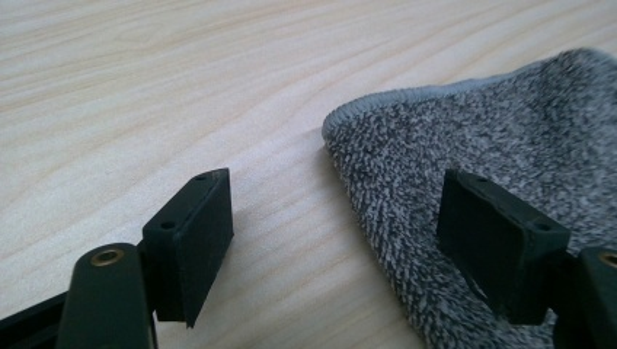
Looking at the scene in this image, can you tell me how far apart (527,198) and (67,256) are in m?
0.150

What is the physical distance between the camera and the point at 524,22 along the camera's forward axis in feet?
0.577

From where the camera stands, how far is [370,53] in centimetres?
15.2

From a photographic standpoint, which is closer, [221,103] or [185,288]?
[185,288]

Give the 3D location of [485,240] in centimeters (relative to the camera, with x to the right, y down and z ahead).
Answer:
(4.2, 1.6, 7.5)

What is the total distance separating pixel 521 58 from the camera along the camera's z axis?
16.2 centimetres

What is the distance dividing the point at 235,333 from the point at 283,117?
0.266ft

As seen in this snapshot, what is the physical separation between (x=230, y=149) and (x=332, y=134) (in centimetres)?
4.4

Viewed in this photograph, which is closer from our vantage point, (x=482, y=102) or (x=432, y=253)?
(x=432, y=253)

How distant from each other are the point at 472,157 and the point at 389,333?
2.57 inches

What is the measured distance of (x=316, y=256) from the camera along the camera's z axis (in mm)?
106

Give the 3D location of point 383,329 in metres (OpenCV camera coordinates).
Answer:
(0.023, 0.048, 0.098)

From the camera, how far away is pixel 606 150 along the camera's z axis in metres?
0.109

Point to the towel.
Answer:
[472,146]

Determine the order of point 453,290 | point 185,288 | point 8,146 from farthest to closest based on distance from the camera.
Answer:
point 8,146 > point 453,290 > point 185,288

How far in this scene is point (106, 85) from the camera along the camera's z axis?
0.129m

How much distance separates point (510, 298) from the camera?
0.068 metres

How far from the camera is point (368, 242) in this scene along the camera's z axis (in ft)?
0.349
